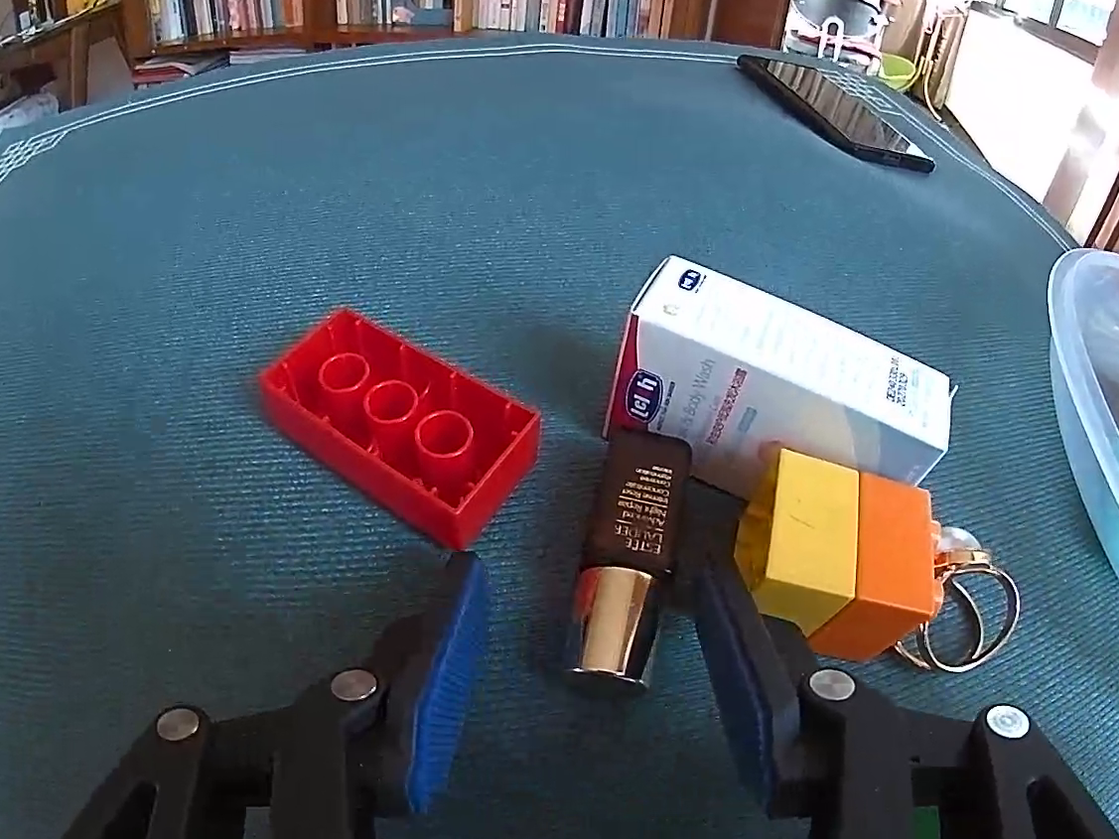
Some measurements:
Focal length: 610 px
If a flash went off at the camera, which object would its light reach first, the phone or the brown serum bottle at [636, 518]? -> the brown serum bottle
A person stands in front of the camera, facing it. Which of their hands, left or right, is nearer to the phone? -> left
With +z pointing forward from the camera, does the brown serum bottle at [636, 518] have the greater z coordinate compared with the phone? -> no
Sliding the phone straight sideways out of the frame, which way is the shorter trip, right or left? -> right
